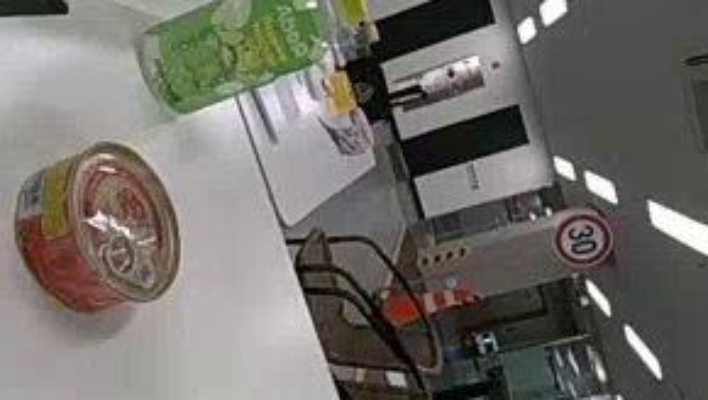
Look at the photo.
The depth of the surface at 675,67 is 364cm.
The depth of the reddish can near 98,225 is 22cm.
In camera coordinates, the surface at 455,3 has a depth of 777cm.
